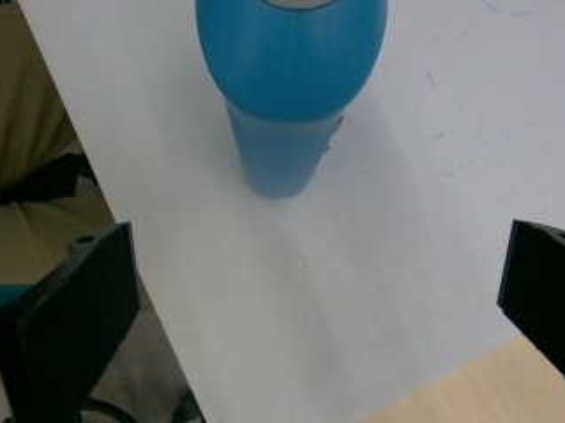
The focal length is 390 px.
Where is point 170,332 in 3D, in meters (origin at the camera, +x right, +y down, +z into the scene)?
(-0.071, 0.077, 0.243)

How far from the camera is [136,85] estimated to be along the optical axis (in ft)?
0.849

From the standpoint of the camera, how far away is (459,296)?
0.831 ft

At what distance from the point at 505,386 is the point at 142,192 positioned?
26.9 cm

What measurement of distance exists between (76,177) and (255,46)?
0.479m

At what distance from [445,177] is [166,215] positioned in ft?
0.618

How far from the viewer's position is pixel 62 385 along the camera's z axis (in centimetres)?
6.7

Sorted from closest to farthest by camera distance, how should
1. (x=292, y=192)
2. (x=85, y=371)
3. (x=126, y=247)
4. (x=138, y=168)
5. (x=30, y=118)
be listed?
(x=85, y=371)
(x=126, y=247)
(x=292, y=192)
(x=138, y=168)
(x=30, y=118)

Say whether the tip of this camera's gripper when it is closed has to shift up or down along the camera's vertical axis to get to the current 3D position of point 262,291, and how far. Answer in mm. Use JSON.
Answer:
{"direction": "down", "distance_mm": 46}

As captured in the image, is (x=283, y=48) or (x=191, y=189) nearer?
(x=283, y=48)

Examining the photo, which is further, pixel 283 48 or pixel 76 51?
pixel 76 51

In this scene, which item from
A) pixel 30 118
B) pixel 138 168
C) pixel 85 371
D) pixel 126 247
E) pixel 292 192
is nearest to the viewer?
pixel 85 371

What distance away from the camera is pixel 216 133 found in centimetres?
25.8

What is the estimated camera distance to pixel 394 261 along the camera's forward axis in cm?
25.4

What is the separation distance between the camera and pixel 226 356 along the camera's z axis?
0.798 ft

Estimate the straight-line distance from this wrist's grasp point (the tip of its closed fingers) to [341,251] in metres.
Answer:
0.145

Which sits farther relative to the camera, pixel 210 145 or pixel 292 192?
pixel 210 145

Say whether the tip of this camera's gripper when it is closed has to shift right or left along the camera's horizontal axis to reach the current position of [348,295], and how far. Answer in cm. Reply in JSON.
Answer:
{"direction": "right", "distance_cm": 3.6}

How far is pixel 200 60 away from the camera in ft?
0.859

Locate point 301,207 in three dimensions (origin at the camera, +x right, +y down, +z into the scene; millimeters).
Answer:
(12, -3, 255)

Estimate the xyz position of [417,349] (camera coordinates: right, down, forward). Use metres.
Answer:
(0.087, 0.090, 0.249)

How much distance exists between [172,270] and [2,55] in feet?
1.032

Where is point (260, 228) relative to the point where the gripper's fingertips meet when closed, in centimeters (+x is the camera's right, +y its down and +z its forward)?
(-2.2, 0.5, 14.0)

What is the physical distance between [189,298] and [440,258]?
0.546ft

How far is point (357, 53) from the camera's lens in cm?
9.6

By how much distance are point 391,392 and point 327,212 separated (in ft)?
0.401

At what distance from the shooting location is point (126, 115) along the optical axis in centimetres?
25.6
